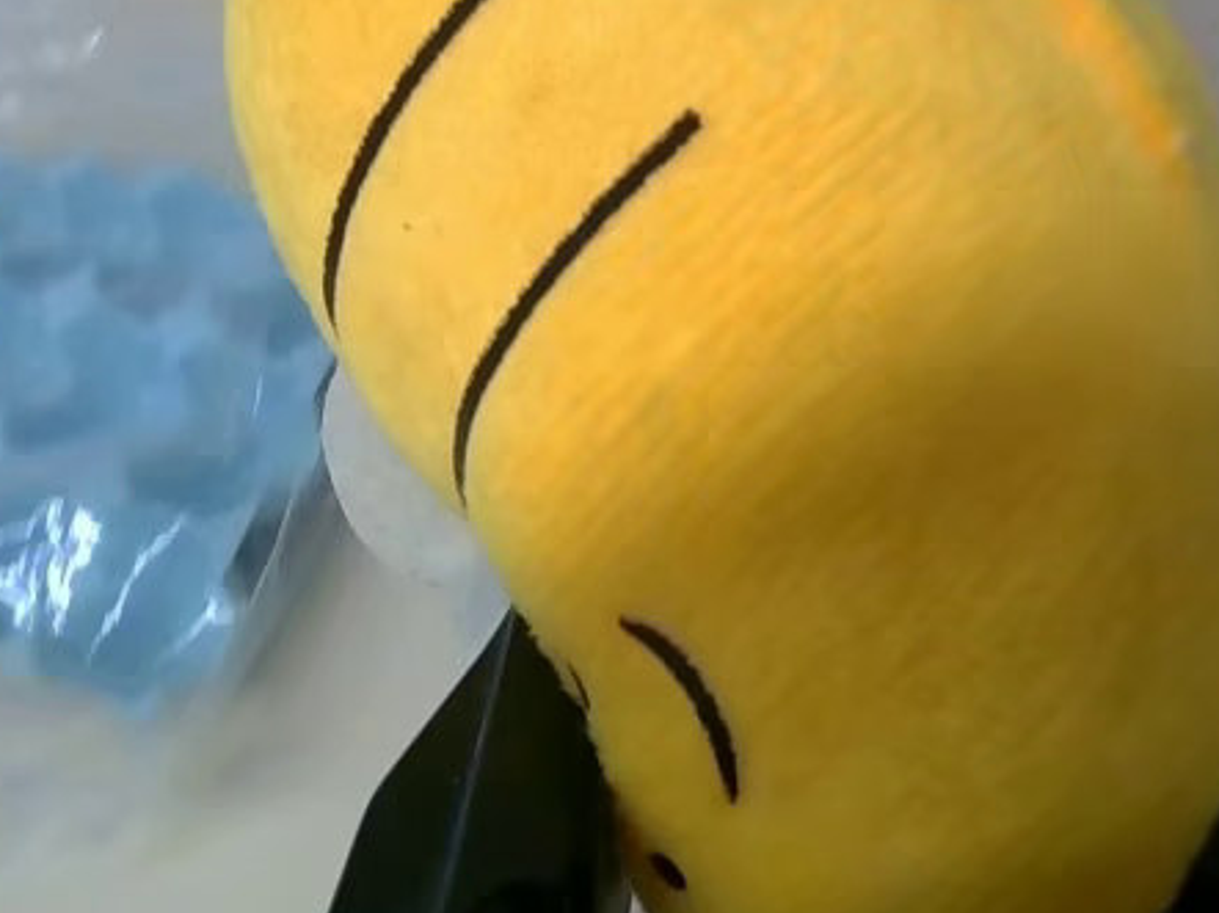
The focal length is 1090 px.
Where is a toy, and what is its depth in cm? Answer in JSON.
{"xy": [759, 216], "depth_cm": 5.7}
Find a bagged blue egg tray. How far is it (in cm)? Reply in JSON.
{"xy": [81, 492], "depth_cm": 28.2}
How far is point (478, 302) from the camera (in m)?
0.065
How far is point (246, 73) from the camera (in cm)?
8.3
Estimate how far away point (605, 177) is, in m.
0.061
